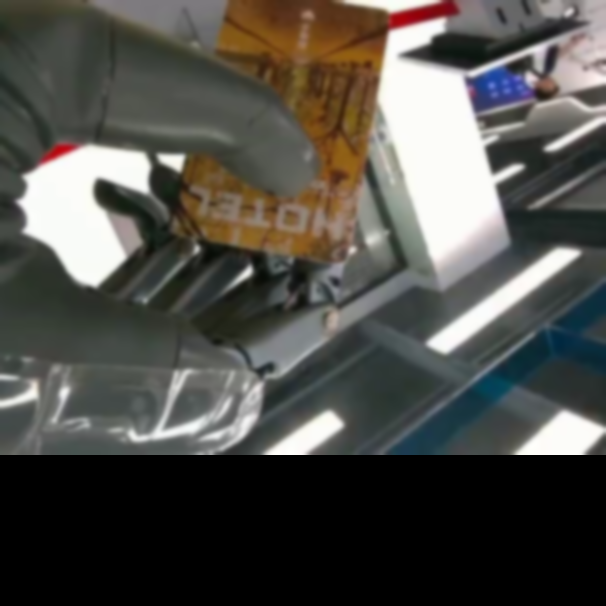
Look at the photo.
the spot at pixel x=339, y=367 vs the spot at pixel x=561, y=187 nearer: The spot at pixel x=339, y=367
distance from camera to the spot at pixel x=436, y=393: 9.0ft
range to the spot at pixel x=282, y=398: 10.7ft
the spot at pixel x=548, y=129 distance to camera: 21.2ft
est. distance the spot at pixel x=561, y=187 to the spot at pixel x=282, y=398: 13.4ft
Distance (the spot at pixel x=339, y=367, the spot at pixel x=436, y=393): 2.7ft
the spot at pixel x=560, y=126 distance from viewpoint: 21.0ft
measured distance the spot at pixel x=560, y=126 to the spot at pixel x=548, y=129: 0.5ft
